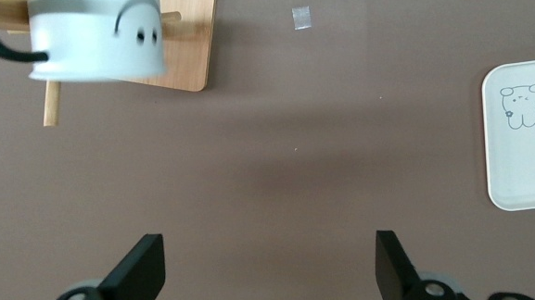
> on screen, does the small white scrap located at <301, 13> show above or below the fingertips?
above
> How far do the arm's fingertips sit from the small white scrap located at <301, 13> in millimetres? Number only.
396
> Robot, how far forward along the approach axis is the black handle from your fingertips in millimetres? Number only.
73
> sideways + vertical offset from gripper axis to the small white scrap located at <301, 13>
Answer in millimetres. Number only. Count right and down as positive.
19, -161
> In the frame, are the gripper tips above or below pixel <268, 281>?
above
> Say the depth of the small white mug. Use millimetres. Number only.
242
